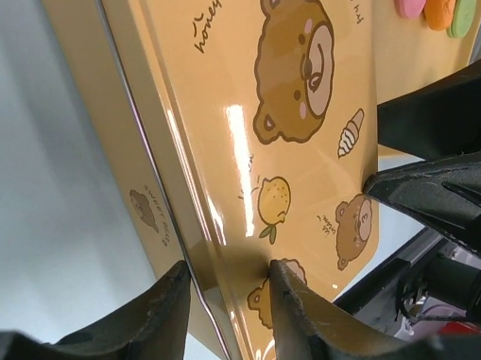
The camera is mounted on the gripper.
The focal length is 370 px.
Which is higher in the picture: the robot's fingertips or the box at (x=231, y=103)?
The box at (x=231, y=103).
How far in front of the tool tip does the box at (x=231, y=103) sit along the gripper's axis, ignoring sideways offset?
About 0.020 m.
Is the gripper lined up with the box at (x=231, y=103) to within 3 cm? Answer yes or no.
No
